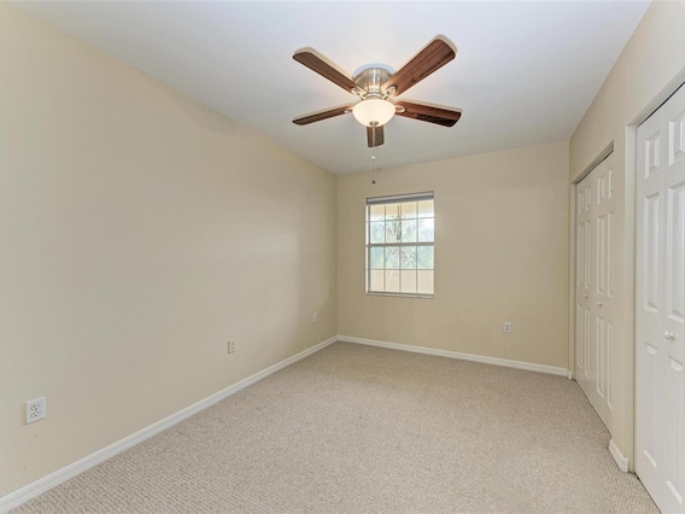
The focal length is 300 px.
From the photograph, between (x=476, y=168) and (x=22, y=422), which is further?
(x=476, y=168)

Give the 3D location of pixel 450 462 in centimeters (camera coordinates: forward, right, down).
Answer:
(181, 66, 125)

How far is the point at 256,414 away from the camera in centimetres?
245

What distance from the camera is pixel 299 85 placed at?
7.16ft

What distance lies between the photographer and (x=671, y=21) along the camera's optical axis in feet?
4.13

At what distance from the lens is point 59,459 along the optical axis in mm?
1772

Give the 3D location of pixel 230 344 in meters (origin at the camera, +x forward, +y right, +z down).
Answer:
(2.84, -1.02, 0.81)

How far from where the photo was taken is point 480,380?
2994 mm

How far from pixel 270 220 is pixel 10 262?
1.99 m

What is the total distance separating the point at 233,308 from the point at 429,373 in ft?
7.00

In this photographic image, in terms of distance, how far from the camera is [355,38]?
170cm

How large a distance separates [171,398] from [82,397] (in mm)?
597

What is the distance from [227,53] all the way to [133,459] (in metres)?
2.58

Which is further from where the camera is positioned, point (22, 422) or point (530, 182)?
point (530, 182)

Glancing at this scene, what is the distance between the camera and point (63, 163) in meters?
1.81

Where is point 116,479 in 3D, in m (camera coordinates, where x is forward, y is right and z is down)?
(1.77, -1.27, 1.25)

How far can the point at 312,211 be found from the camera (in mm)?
4010

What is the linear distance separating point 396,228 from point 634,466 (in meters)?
3.13

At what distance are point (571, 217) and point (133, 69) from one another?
3955mm

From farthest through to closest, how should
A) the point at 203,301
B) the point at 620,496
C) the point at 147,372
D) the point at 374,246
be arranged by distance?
the point at 374,246
the point at 203,301
the point at 147,372
the point at 620,496

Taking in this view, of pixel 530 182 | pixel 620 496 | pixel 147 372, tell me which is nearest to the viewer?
pixel 620 496

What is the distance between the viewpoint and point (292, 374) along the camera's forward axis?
3.26m
